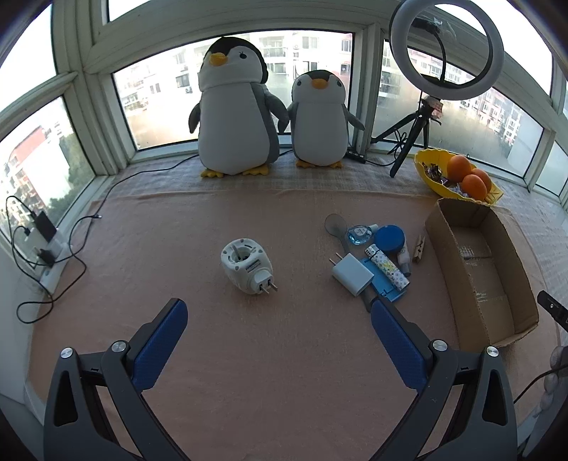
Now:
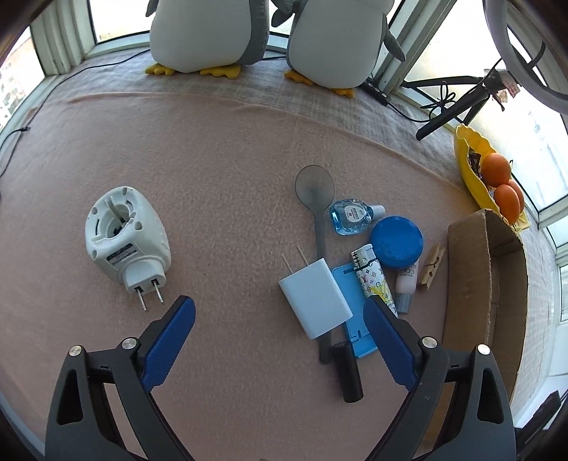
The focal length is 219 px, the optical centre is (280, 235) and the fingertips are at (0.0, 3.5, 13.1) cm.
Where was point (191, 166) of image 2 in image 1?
[265, 230]
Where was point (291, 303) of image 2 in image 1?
[340, 280]
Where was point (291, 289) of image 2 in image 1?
[339, 270]
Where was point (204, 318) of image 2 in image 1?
[297, 301]
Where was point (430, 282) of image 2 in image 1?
[420, 255]
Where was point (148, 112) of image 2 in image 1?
[221, 203]
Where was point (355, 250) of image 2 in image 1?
[366, 249]
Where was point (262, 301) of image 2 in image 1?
[326, 285]
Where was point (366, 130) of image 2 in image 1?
[356, 185]
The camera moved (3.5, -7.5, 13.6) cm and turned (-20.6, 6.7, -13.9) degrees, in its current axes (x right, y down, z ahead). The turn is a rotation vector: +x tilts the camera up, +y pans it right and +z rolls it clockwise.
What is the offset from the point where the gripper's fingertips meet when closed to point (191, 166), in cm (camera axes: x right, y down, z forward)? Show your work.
Match in image 1: (265, 230)
Lens distortion: too large to triangulate
Estimated depth ≈ 17.7 cm
Right of the camera ≈ -7.9 cm
Down from the camera ≈ -6.2 cm
Offset = (right, down, depth) - fingertips = (-7.9, -6.2, 17.7) - (0.0, 3.5, 13.1) = (-7.9, -9.7, 4.6) cm
Between the fingers? no
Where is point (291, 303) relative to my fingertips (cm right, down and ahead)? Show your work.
Match in image 1: (340, 280)
Lens distortion: small
With the camera's turn undone = (340, 280) rotated by (20.6, -6.7, 13.9) degrees = (310, 211)
Parallax in y = 211 - 303 = -92 px
Pixels from centre = 211 - 235 = -24 px
Depth = (focal length × move down - pixels from centre × move ahead) / parallax = (219 × (-7.5) - (-24) × 13.6) / (-92) = (-1642.5 - (-326.4)) / (-92) = -1316.1 / (-92) = 14.3 cm
Right of the camera ≈ 0.8 cm
Down from the camera ≈ 4.6 cm
Offset = (right, down, depth) - fingertips = (0.8, 4.6, 14.3) - (0.0, 3.5, 13.1) = (0.8, 1.1, 1.2) cm
Between the fingers? maybe
